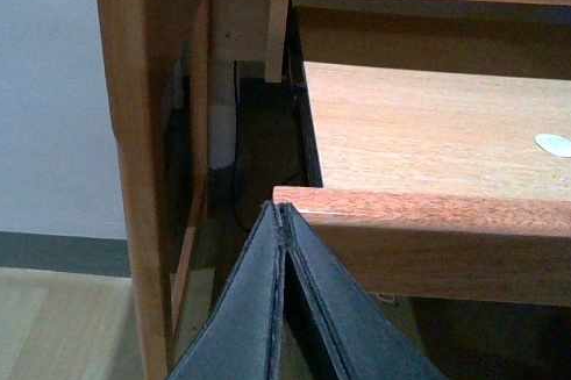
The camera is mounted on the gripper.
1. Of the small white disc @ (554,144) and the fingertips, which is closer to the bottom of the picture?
The fingertips.
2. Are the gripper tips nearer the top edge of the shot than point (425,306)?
Yes.
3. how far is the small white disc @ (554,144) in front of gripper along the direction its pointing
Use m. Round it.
0.15 metres.
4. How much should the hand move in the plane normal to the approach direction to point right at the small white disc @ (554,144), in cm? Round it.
Right 18 centimetres, then down 8 centimetres.
